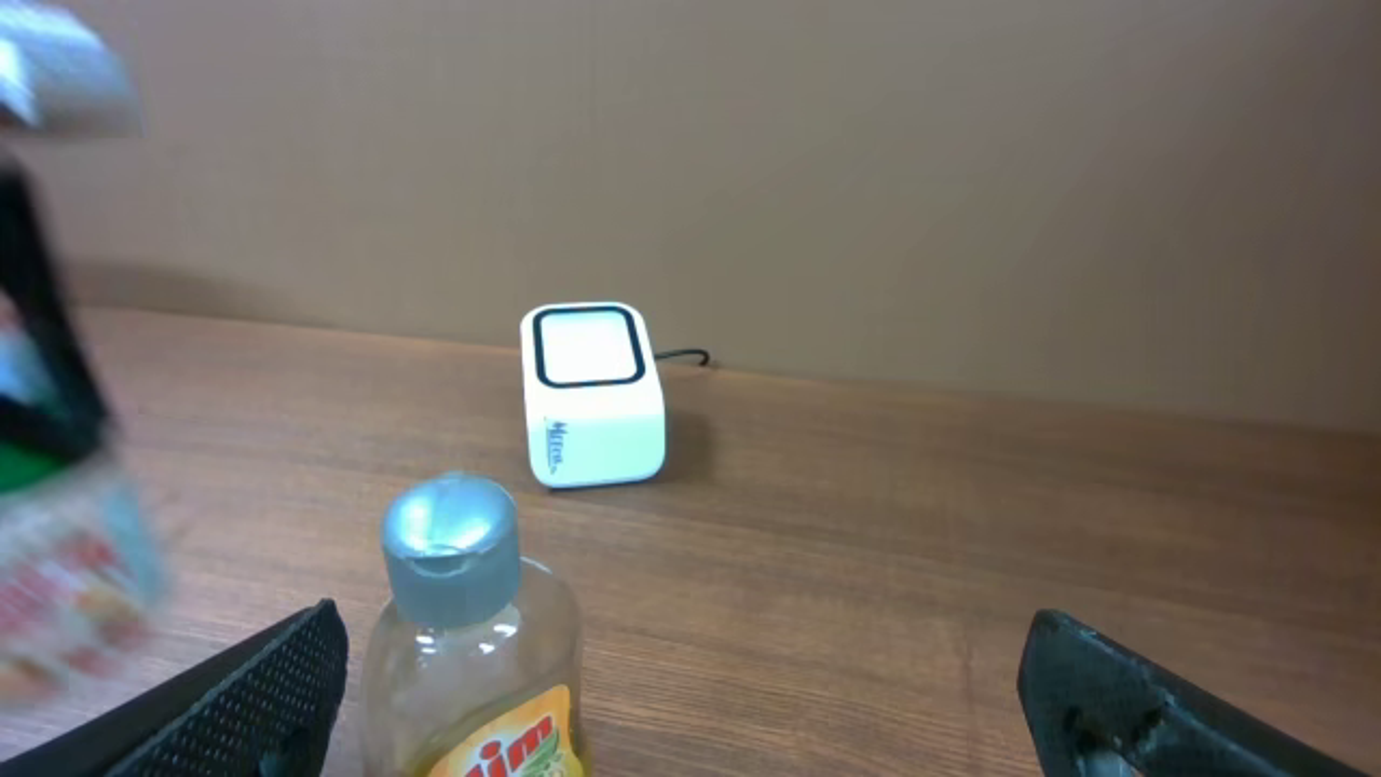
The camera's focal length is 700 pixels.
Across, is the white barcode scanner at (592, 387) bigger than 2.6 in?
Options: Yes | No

Yes

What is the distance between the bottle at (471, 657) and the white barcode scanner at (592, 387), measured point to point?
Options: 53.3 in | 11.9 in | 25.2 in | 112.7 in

11.9 in

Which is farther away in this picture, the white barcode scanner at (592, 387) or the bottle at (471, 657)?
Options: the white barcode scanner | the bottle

the white barcode scanner

